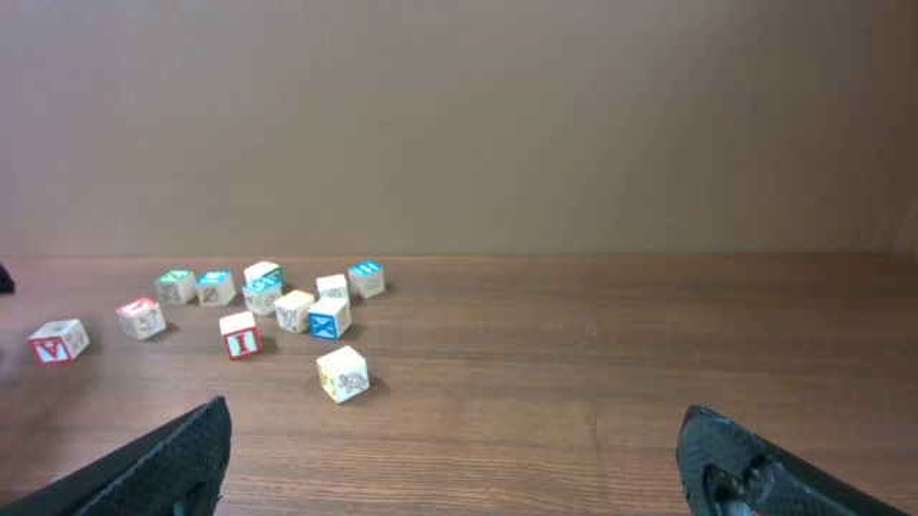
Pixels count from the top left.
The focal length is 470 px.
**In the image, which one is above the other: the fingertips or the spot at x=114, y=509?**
The fingertips

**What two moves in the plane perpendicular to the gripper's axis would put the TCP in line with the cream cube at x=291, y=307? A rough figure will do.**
Left by 7 inches; down by 7 inches

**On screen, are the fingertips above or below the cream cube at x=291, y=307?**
Below

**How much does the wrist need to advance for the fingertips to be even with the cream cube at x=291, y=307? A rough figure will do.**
13 inches

